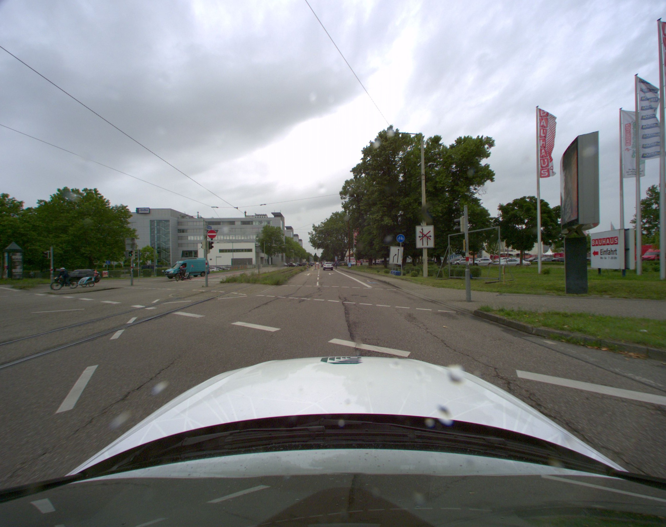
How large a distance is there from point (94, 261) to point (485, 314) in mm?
72754

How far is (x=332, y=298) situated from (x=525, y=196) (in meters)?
31.4

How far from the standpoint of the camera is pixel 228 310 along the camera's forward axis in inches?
304

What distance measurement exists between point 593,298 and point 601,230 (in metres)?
8.69

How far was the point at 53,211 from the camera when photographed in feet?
137

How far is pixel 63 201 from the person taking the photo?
4230cm

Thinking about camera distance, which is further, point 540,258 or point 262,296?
point 540,258

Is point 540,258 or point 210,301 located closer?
point 210,301

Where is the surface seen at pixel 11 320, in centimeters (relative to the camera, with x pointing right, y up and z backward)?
(-909, -160, -696)

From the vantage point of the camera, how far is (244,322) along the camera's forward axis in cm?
611

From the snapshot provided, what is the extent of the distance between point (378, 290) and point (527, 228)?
2480 centimetres

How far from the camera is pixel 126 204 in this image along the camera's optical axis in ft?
156

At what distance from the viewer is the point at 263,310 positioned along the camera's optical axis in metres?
7.66

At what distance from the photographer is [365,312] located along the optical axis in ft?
23.5

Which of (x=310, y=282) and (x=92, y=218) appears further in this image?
(x=92, y=218)

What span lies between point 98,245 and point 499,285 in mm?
58966

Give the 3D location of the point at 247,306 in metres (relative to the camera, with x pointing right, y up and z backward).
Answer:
(-3.06, -1.49, -8.42)

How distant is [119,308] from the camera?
27.5 feet

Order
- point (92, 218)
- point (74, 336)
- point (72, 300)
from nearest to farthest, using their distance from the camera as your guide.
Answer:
point (74, 336) → point (72, 300) → point (92, 218)

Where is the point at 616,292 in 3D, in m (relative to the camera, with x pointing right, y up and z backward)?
(10.10, -1.09, -9.05)

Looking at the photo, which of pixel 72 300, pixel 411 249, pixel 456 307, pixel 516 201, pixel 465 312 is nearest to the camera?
pixel 465 312

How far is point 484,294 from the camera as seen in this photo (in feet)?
33.0

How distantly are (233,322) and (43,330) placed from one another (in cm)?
443
